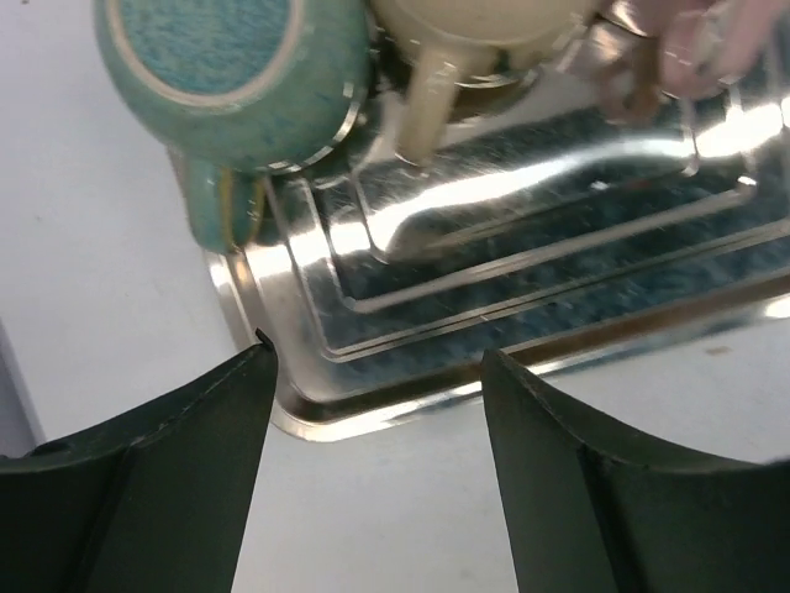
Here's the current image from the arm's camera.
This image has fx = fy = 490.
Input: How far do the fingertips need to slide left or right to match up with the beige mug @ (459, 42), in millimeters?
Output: About 29 mm right, I think.
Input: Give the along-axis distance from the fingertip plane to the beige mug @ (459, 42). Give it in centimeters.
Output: 11.0 cm.
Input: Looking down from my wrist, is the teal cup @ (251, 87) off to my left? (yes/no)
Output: yes
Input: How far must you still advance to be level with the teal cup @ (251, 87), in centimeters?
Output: About 8.4 cm.
